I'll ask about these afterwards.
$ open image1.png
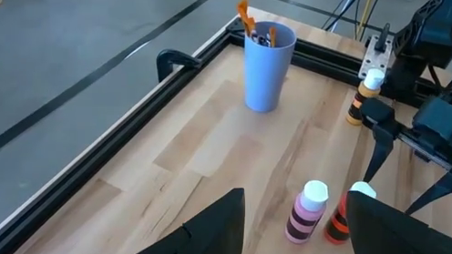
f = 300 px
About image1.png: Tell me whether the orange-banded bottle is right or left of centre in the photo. Right
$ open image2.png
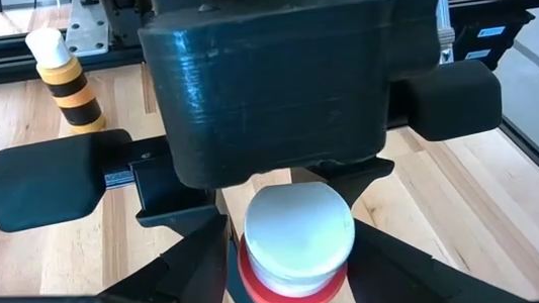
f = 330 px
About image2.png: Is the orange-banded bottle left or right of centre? Left
